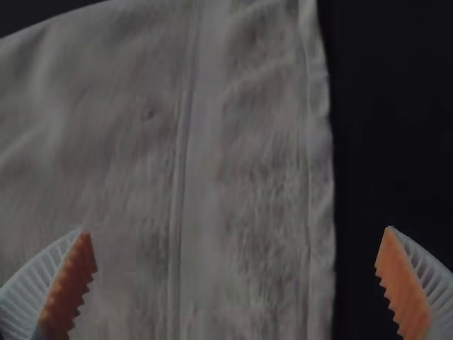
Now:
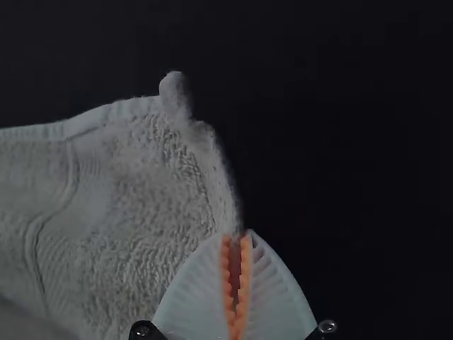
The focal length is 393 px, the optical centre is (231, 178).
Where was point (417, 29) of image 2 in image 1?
out of view
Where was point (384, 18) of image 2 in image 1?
out of view
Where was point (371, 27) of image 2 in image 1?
out of view
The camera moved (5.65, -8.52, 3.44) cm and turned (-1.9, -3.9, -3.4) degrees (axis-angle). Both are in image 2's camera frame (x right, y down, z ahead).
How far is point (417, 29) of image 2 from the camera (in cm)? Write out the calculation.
In image 1: out of view, so can't triangulate
Estimated depth ~ 19.1 cm
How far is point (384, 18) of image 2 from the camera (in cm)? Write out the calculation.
In image 1: out of view, so can't triangulate
Estimated depth ~ 19.8 cm
